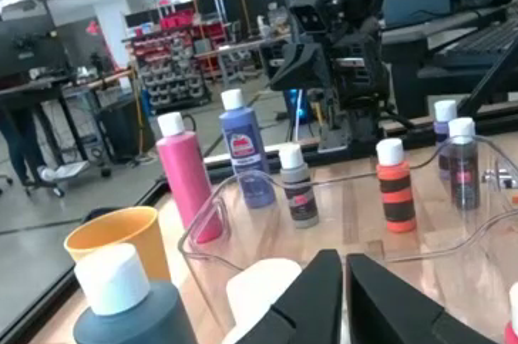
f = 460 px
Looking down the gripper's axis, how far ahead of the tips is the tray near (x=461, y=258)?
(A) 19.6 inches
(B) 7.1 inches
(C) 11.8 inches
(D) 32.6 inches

B

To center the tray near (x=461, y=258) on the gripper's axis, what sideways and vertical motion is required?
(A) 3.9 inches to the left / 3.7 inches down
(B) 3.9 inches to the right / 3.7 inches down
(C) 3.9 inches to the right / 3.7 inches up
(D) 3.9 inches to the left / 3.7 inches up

B

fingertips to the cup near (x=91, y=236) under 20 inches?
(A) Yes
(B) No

A

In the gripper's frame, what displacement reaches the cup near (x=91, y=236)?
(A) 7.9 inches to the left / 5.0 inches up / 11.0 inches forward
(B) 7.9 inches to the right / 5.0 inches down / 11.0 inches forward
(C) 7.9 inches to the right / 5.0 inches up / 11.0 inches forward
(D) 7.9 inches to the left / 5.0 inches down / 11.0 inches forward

D

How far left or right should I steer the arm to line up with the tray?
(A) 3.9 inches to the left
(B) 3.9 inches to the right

B

